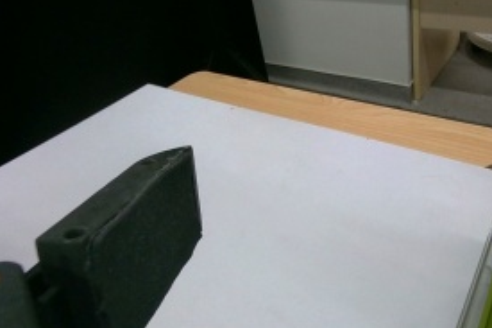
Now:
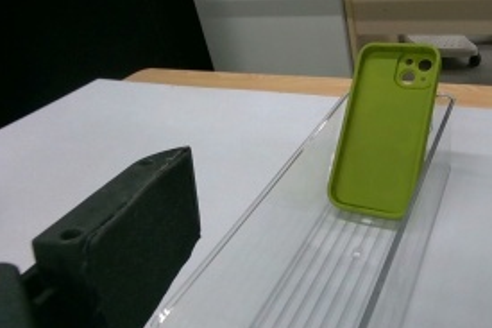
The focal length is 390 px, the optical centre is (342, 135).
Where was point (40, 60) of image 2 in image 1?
[90, 37]
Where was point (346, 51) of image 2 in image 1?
[407, 47]
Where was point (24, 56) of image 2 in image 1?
[74, 33]
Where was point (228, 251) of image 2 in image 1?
out of view
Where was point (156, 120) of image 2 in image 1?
[215, 160]
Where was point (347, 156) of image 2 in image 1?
out of view
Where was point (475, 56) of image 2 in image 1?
out of view
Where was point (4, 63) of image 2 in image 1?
[55, 40]
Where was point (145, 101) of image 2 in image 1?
[201, 126]
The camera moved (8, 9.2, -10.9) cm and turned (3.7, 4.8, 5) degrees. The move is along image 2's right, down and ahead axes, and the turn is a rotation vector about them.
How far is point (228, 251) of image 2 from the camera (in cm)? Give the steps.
Match in image 1: out of view, so can't triangulate
Estimated depth: about 22.7 cm
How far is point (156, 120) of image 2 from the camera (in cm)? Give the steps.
Match in image 1: (215, 160)
Lens distortion: small
With the camera's turn undone = (215, 160) rotated by (-3.7, -4.8, -5) degrees = (181, 200)
Disparity in y = 200 - 120 = 80 px
Pixels from centre = 200 - 135 = 65 px
Depth = (focal length * move down - pixels from centre * move ahead) / disparity = (390 * 9.2 - 65 * (-10.9)) / 80 = (3588 - (-708.5)) / 80 = 4296.5 / 80 = 53.7 cm
